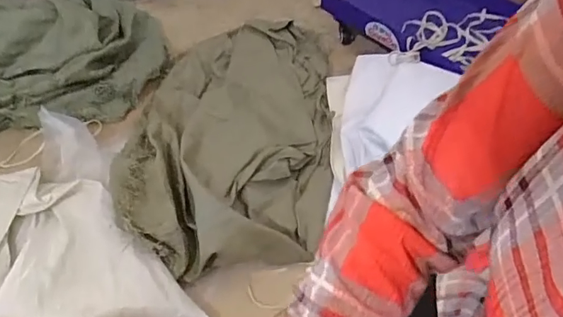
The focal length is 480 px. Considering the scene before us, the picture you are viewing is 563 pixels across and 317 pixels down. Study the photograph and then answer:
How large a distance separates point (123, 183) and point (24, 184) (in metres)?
0.212

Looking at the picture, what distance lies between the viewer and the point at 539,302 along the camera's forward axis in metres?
0.225

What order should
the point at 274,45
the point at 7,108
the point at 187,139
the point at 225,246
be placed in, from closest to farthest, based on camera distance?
the point at 225,246
the point at 187,139
the point at 7,108
the point at 274,45

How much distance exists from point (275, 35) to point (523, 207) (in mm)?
1024

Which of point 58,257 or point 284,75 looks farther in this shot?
point 284,75

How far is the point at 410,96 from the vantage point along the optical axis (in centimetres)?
102.3

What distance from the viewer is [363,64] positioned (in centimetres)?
114.4

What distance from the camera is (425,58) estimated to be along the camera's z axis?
1120 millimetres

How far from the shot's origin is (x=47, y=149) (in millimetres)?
960

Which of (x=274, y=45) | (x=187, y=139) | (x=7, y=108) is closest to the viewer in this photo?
(x=187, y=139)

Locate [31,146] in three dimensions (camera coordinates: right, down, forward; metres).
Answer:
(-0.568, -0.027, 1.029)

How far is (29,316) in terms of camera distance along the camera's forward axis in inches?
28.01

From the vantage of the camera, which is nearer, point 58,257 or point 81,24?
point 58,257

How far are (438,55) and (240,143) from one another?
1.684 feet

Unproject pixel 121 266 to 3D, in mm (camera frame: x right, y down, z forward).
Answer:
(-270, 181, 779)

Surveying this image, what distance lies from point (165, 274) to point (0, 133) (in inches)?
21.61

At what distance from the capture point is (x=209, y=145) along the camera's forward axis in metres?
0.996

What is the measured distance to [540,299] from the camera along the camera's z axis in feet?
0.736

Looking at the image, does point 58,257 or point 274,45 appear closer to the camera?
point 58,257

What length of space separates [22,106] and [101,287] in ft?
1.591

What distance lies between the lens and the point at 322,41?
132.6cm

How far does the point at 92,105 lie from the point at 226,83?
317 mm

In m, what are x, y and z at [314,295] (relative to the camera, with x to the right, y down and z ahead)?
(0.020, 0.088, 0.310)
